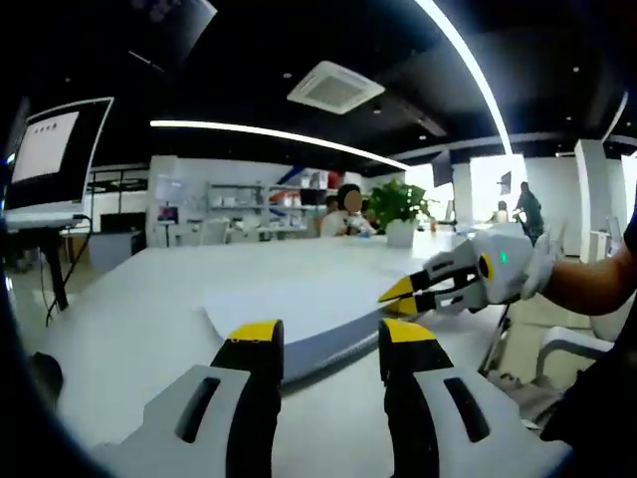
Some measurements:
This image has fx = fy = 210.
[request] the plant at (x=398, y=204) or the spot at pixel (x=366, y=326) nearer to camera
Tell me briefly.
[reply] I'd say the spot at pixel (x=366, y=326).
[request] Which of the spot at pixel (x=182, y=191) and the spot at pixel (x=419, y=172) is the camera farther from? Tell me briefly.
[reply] The farther one is the spot at pixel (x=419, y=172).
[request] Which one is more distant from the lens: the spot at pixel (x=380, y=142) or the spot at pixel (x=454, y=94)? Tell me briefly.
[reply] The spot at pixel (x=380, y=142) is deeper.
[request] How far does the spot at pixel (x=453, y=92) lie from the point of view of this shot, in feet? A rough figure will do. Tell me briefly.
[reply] 8 feet, roughly.
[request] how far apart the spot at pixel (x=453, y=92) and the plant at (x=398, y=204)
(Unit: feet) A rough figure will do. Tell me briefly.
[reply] My estimate is 10 feet.
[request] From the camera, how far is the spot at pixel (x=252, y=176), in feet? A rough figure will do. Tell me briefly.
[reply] 17 feet or so.
